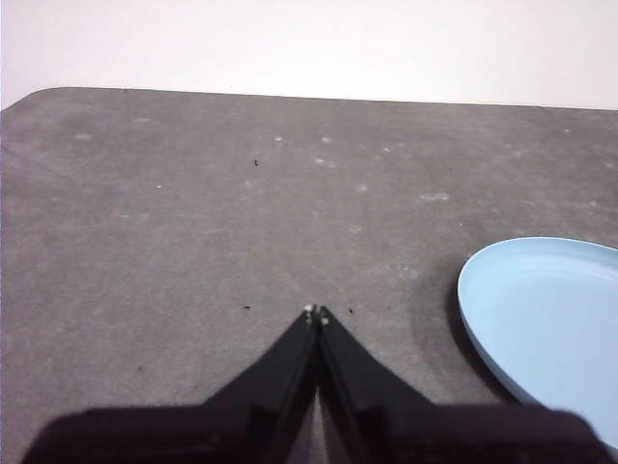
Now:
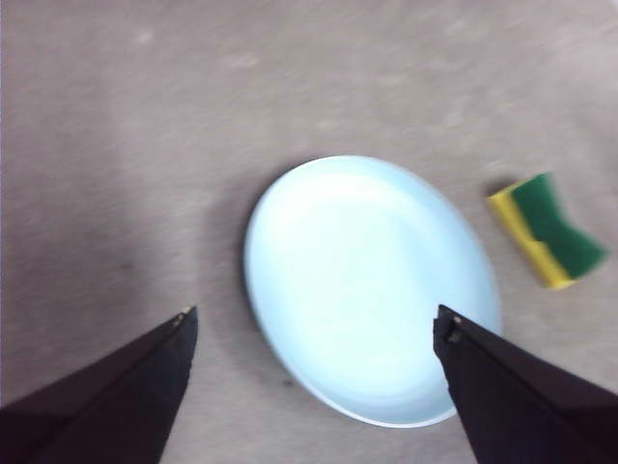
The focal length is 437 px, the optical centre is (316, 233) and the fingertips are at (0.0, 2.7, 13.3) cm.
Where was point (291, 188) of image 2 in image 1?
[495, 258]
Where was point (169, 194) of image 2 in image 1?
[382, 270]
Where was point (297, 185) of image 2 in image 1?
[502, 257]
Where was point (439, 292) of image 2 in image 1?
out of view
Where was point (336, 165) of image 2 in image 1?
[539, 243]
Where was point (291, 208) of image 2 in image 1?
[498, 275]
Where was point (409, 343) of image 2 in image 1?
out of view
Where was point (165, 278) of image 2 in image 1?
[381, 323]
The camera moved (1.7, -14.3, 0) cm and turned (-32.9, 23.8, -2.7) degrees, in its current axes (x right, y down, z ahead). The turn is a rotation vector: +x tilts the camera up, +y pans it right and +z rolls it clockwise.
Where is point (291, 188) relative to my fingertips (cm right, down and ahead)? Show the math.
In image 1: (495, 258)
Lens distortion: small
Corrected for the turn = (495, 258) rotated by (32.9, -23.8, 2.7) degrees = (315, -5)
Shift in y = -5 - 188 = -193 px
Pixels from centre = -5 - 233 = -238 px
Depth = (focal length * move down - pixels from centre * move ahead) / shift = (437 * (-14.3) - (-238) * 0) / (-193) = (-6249.1 - 0) / (-193) = -6249.1 / (-193) = 32.4 cm
Right of the camera = (x - centre x) * depth / focal length = (291 - 316) * 32.4 / 437 = -1.9 cm
Down from the camera = (y - centre y) * depth / focal length = (188 - 233) * 32.4 / 437 = -3.3 cm
Offset = (right, down, depth) - fingertips = (-1.9, -3.3, 32.4) - (0.0, 2.7, 13.3) = (-1.9, -6.0, 19.1) cm
If I closed now, would that point be between the fingertips? no
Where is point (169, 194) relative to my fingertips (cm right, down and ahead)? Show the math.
In image 1: (382, 270)
Lens distortion: small
Corrected for the turn = (382, 270) rotated by (32.9, -23.8, 2.7) degrees = (193, -8)
Shift in y = -8 - 194 = -202 px
Pixels from centre = -8 - 233 = -241 px
Depth = (focal length * move down - pixels from centre * move ahead) / shift = (437 * (-14.3) - (-241) * 0) / (-202) = (-6249.1 - 0) / (-202) = -6249.1 / (-202) = 30.9 cm
Right of the camera = (x - centre x) * depth / focal length = (169 - 316) * 30.9 / 437 = -10.4 cm
Down from the camera = (y - centre y) * depth / focal length = (194 - 233) * 30.9 / 437 = -2.8 cm
Offset = (right, down, depth) - fingertips = (-10.4, -2.8, 30.9) - (0.0, 2.7, 13.3) = (-10.4, -5.5, 17.6) cm
If I closed now, would that point be between the fingertips? no
